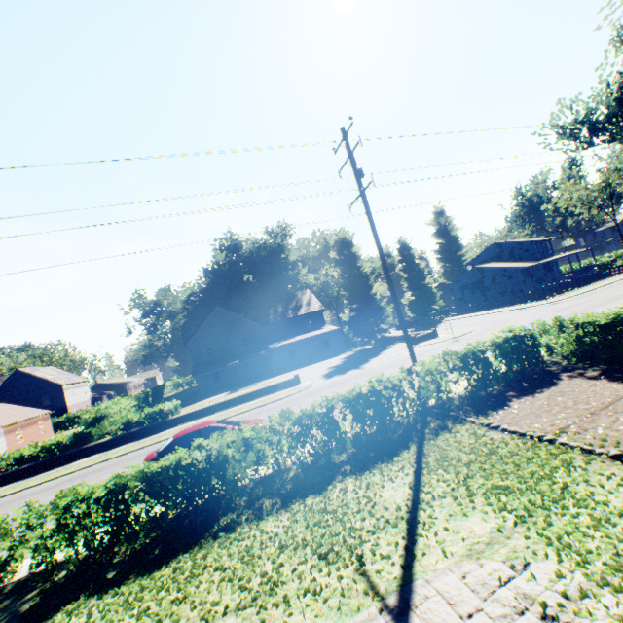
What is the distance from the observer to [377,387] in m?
10.1

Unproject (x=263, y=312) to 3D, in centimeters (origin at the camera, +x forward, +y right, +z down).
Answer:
(4841, -749, 23)

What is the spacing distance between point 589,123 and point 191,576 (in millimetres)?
27405

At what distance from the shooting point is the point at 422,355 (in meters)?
23.0

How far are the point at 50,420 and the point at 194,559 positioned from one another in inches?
2060

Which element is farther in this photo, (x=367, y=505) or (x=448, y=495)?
(x=367, y=505)

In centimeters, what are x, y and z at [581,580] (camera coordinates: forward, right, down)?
(398, 345, 344)

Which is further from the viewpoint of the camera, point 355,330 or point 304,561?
point 355,330

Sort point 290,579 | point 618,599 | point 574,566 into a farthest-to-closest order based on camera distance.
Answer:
point 290,579 > point 574,566 > point 618,599

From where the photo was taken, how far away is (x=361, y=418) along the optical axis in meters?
9.99

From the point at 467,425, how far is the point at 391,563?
17.5ft

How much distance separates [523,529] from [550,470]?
1728mm

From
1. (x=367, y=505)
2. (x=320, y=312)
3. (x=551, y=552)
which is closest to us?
(x=551, y=552)

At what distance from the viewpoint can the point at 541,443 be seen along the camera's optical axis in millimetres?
7234

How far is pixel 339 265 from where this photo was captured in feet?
132

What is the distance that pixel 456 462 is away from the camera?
7.49 m

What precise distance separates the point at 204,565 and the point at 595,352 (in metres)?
13.3

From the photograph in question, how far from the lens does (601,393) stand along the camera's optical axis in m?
8.93

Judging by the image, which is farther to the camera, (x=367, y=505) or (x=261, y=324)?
(x=261, y=324)

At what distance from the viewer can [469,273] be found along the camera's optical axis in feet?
163

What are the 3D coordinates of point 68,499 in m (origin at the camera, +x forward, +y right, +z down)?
(7.69, -6.00, 4.65)

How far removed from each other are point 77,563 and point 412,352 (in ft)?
39.8

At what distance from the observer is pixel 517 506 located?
18.0 ft
